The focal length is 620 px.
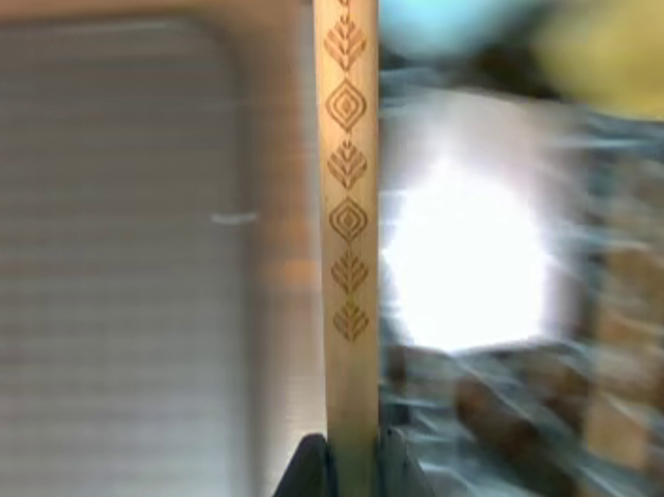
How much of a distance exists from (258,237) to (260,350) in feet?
0.217

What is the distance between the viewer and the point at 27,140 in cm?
37.4

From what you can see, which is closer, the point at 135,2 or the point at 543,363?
the point at 543,363

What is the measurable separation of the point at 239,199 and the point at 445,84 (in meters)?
0.134

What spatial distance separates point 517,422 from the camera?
33.8 centimetres

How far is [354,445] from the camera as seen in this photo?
89mm

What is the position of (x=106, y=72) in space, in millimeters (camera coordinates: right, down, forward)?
(-135, -106, 372)

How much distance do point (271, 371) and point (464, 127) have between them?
17.5cm

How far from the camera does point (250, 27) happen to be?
1.212 ft

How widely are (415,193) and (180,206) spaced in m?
0.139

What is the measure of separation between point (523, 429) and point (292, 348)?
0.138 m

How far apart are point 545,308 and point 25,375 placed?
0.305 m

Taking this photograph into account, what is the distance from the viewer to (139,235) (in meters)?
0.366

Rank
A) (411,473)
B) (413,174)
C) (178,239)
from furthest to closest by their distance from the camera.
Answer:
(178,239) > (413,174) > (411,473)

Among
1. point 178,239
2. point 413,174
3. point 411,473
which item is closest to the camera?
point 411,473

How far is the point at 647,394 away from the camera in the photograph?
1.097 ft

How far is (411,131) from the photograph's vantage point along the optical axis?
0.329m

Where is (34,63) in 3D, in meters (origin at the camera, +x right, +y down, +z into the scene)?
(-0.180, -0.113, 0.375)

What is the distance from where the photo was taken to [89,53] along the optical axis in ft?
1.224

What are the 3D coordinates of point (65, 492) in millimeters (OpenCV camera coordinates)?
(-157, 144, 360)

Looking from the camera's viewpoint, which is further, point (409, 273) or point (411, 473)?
point (409, 273)

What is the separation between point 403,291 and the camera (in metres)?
0.333
